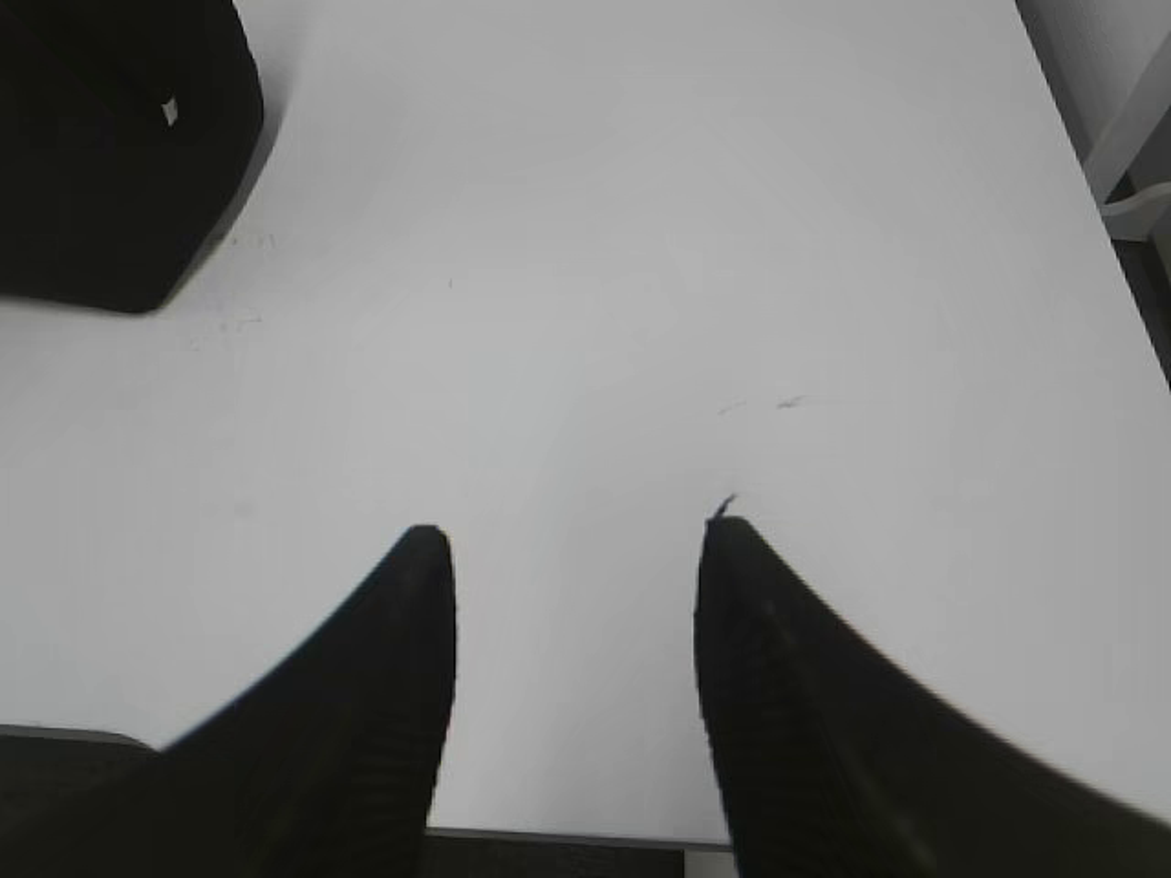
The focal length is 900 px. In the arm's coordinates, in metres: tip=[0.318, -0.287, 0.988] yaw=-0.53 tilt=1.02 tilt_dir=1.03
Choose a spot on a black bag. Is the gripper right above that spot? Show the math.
Black bag: at (132, 105)
Spot straight below the gripper: (564, 844)
Error right in the picture ≈ -0.187 m
Error up in the picture ≈ 0.288 m
Picture right, in the arm's axes = (cos(yaw), sin(yaw)) = (cos(-0.53), sin(-0.53)) = (0.863, -0.506)
Picture up, in the arm's axes = (-sin(yaw), cos(yaw)) = (0.506, 0.863)
Move = error right * picture right + error up * picture up = -0.187 * (0.863, -0.506) + 0.288 * (0.506, 0.863) = (-0.016, 0.343) m
New position = tip + move = (0.318, -0.287) + (-0.016, 0.343) = (0.302, 0.056) m
Length of the move = sqrt((-0.016)^2 + 0.343^2) = 0.343 m
Lined up (within 0.02 m)? 0.343 >= 0.02, so no
